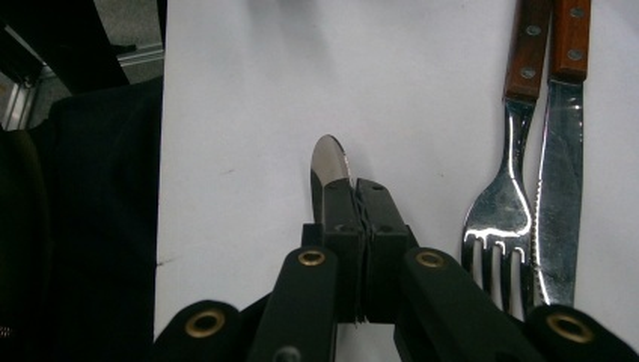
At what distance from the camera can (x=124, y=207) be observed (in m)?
0.210

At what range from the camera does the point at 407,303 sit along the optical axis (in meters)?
0.070

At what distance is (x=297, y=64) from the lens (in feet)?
0.545

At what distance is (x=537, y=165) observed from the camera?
0.427ft

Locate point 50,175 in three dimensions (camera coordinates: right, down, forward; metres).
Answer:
(-0.181, -0.004, 0.219)

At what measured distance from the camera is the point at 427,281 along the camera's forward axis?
0.062 metres

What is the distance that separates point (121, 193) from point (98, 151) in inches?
1.41

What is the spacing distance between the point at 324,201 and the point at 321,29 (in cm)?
12.3

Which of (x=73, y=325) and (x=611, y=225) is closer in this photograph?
(x=611, y=225)

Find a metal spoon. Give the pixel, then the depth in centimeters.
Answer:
[329, 160], 11.3 centimeters

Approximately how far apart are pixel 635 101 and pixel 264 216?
166mm

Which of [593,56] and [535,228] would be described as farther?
[593,56]

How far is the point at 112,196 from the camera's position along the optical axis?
0.212m

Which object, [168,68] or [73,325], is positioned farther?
[73,325]

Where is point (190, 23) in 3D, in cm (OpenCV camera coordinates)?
(-7.3, -9.0, 18.6)

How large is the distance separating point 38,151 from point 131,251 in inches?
4.09

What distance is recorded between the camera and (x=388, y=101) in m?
0.151

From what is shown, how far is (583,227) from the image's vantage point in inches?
4.68
